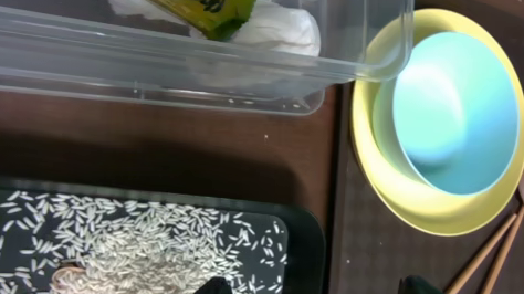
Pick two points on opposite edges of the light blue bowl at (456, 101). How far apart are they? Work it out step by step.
Physical span: about 12.2 cm
Edge pixels: (456, 33), (456, 193)
Span in pixels = 193 - 33 = 160 px
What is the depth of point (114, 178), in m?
0.212
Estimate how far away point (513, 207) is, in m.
0.347
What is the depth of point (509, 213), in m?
0.345
